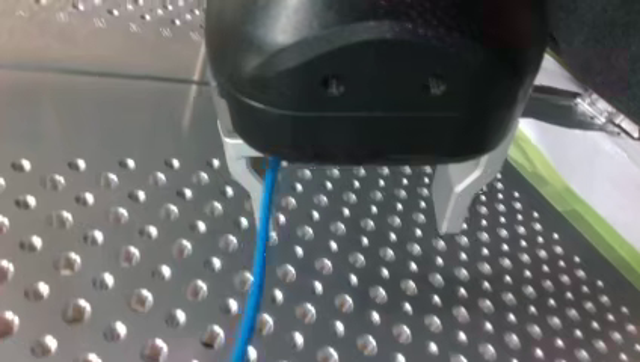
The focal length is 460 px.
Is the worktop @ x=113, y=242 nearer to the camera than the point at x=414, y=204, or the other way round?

The worktop @ x=113, y=242 is nearer the lens.

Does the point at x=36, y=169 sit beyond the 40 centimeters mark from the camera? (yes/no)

no

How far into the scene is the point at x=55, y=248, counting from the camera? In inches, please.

6.5 inches or so.

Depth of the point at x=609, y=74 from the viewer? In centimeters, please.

It's 63.0 centimeters away.

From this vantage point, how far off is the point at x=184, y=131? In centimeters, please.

Looks like 23.8 centimeters.

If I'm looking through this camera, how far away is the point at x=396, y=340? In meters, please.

Close to 0.197 meters.

